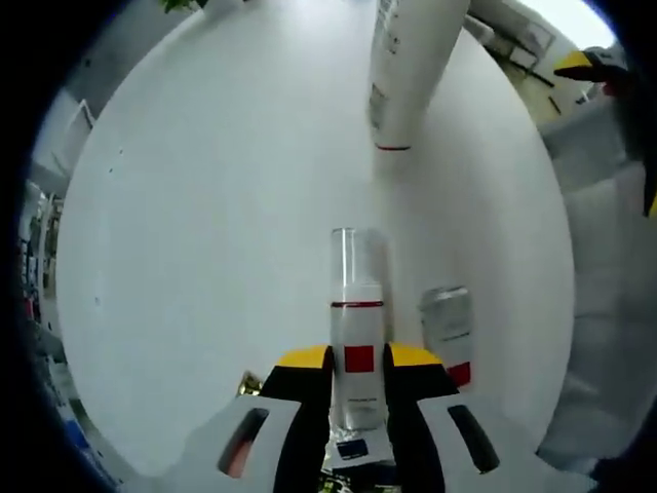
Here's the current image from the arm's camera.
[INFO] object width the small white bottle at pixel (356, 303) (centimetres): 2.7
